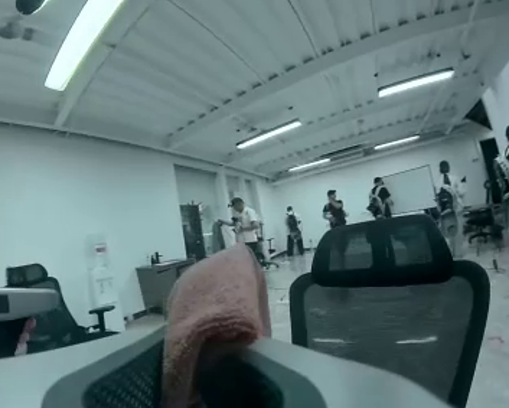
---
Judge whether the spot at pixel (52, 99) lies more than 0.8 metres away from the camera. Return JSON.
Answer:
{"value": true}
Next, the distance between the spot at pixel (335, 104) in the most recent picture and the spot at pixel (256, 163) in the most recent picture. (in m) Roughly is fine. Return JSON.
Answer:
{"value_m": 2.5}
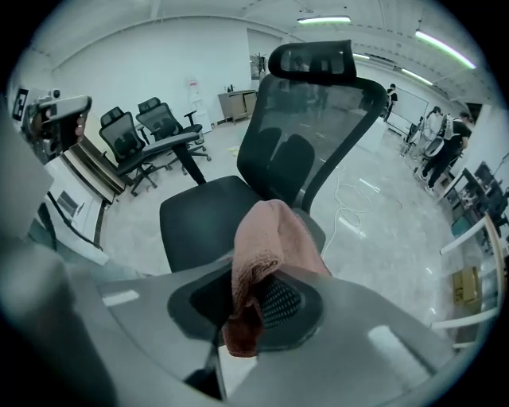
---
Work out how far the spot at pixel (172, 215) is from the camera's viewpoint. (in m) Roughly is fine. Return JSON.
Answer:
{"value_m": 0.5}
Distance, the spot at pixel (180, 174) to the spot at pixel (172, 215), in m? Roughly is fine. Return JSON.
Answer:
{"value_m": 1.3}
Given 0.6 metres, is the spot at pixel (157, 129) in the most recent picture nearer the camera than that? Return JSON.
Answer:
{"value": false}
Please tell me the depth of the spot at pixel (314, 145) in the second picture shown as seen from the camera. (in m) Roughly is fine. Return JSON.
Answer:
{"value_m": 0.3}
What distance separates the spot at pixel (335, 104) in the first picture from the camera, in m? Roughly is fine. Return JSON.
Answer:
{"value_m": 3.9}
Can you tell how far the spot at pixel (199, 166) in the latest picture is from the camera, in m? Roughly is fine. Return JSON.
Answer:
{"value_m": 1.6}
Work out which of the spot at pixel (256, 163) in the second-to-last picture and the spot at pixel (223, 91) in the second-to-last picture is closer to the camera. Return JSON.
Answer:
{"value": "spot at pixel (223, 91) in the second-to-last picture"}
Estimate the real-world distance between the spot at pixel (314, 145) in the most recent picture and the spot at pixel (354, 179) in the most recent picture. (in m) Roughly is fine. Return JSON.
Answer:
{"value_m": 1.4}
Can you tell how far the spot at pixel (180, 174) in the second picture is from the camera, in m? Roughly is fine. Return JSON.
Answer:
{"value_m": 1.5}
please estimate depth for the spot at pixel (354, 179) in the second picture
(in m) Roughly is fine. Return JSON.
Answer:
{"value_m": 1.2}
